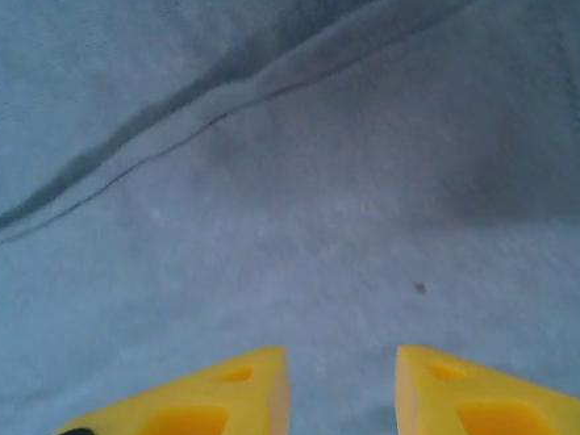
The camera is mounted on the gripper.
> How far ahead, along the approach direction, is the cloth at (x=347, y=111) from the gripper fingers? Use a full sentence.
Projected onto the approach axis, the distance from the fingertips to the cloth at (x=347, y=111) comes to 3.2 centimeters.
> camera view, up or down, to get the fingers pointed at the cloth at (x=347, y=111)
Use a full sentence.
To be aimed dead at the cloth at (x=347, y=111), I should move in my camera view up.
